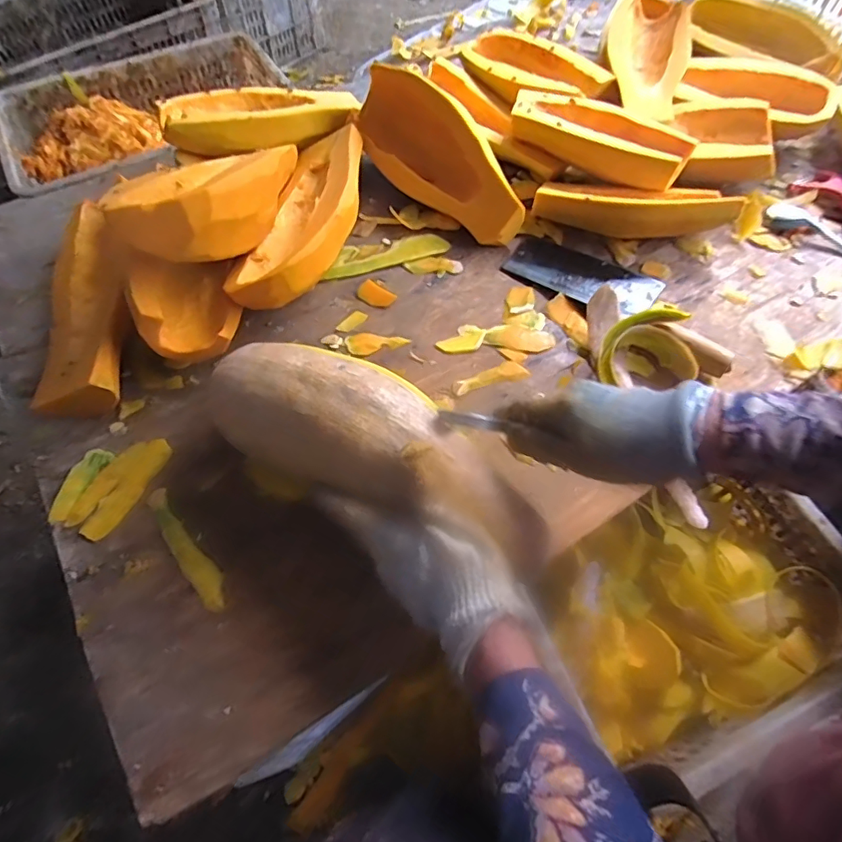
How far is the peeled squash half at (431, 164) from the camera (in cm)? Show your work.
Edge pixels: (365, 99), (524, 217)
True span ≈ 24.3 cm
Span in the image = √((524 − 365)² + (217 − 99)²) = 198 px
Focal length ≈ 510 px
Depth = focal length × true span / span in the image = 510 × 24.3 / 198 = 62.6 cm
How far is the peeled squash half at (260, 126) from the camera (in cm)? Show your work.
Edge pixels: (161, 129), (360, 107)
True span ≈ 26.1 cm
Span in the image = √((360 − 161)² + (129 − 107)²) = 200 px
Depth = focal length × true span / span in the image = 510 × 26.1 / 200 = 66.6 cm
